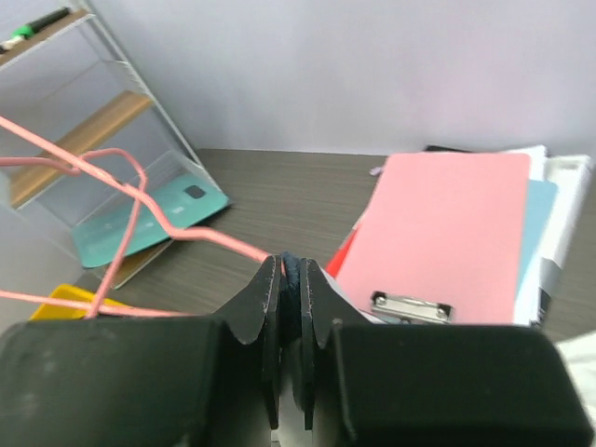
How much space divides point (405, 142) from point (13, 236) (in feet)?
2.65

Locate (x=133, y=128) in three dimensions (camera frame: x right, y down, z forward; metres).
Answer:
(-0.396, -0.227, 0.865)

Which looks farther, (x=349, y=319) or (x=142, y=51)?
(x=142, y=51)

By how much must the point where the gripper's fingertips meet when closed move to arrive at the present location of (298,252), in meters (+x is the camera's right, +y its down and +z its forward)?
(0.001, 0.032, 0.467)

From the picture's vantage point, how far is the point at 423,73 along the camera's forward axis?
553 millimetres

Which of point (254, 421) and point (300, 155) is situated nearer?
point (254, 421)

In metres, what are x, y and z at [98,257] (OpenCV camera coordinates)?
(-0.373, 0.064, 0.671)

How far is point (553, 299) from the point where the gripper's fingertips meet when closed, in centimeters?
39.9

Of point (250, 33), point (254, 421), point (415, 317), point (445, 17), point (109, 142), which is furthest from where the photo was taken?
point (109, 142)

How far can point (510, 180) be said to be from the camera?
52.1cm

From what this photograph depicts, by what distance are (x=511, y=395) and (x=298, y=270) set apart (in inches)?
4.05

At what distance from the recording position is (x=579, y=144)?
519 mm

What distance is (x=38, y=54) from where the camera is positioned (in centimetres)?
69.5

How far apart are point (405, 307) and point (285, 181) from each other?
41.0 cm

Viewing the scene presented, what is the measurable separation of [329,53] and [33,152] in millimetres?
628

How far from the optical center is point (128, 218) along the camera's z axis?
2.640 feet

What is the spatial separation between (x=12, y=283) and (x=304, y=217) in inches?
24.74

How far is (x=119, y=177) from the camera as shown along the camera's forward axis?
2.870 feet

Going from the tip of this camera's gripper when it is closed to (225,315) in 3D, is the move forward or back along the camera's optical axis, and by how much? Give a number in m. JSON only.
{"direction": "back", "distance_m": 0.063}

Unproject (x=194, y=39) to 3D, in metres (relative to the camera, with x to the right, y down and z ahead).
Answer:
(-0.213, -0.371, 0.732)

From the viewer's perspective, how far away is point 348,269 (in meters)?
0.52

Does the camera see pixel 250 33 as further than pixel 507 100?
Yes

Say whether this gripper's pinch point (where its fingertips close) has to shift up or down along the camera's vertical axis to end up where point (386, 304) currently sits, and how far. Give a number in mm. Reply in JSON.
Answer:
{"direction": "down", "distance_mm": 85}

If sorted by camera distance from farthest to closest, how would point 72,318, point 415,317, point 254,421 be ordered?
1. point 72,318
2. point 415,317
3. point 254,421

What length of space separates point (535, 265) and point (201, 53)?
70.6cm

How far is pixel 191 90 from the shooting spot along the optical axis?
0.86 m

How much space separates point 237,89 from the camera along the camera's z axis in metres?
0.78
